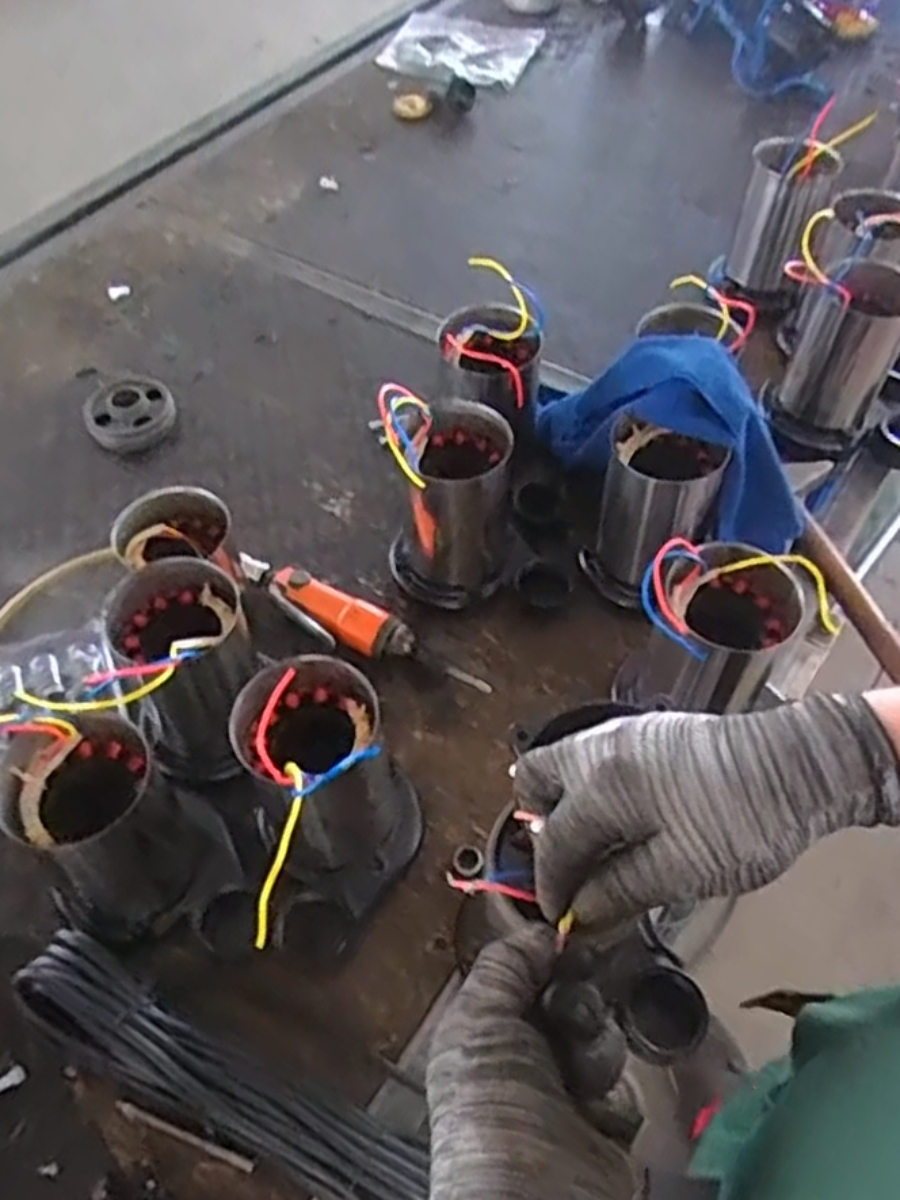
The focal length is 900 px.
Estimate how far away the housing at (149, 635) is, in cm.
68.1
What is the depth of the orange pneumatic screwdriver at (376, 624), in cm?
79.9
